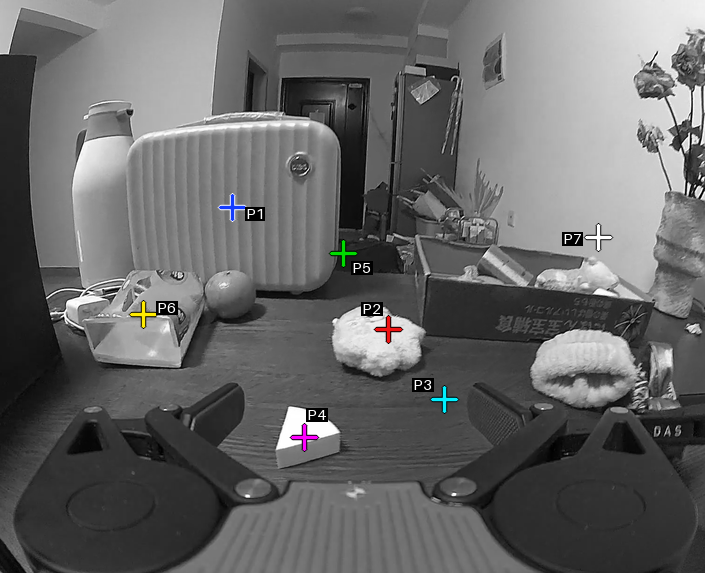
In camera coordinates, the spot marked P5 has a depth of fifty inches.
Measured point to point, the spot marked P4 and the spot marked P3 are five inches apart.
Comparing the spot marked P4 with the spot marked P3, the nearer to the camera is the spot marked P4.
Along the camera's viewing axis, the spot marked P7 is forty inches out.
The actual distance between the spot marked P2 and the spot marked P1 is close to ten inches.
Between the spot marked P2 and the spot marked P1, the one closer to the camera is the spot marked P2.
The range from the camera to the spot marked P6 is eleven inches.
